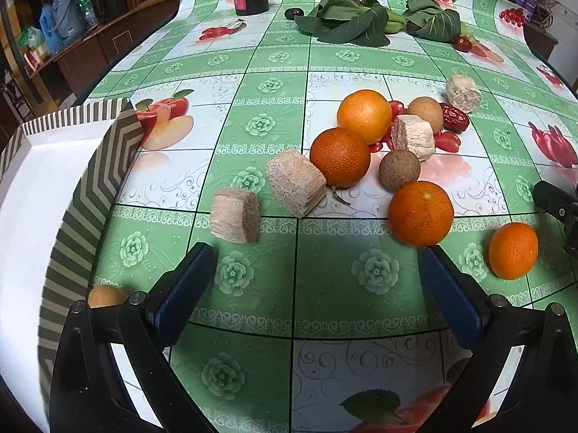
If the small orange located at (513, 247) is going to bump into the chunk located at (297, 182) by moving sideways, it has to move which way in the picture, left or right? Answer: left
Is the horizontal gap from the small orange located at (513, 247) to the left edge bigger than half the image width? Answer: yes
If someone viewed this photo upside down, would the chunk look lower than the small orange located at (513, 247) to them? Answer: yes
